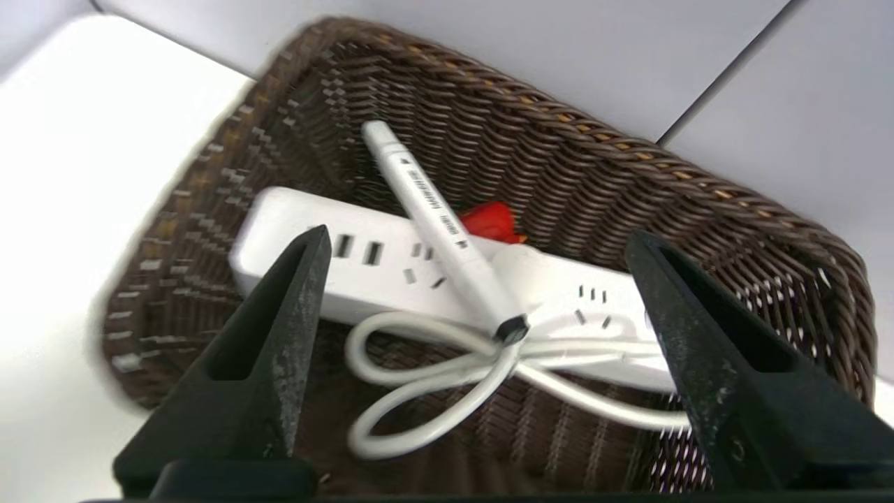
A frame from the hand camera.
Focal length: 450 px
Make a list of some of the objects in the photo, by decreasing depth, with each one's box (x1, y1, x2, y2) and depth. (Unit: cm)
1. red plastic object: [460, 202, 526, 244], 25.8 cm
2. brown wicker basket: [103, 18, 876, 494], 24.4 cm
3. white power strip: [230, 187, 675, 392], 20.9 cm
4. white marker pen: [362, 121, 529, 344], 20.5 cm

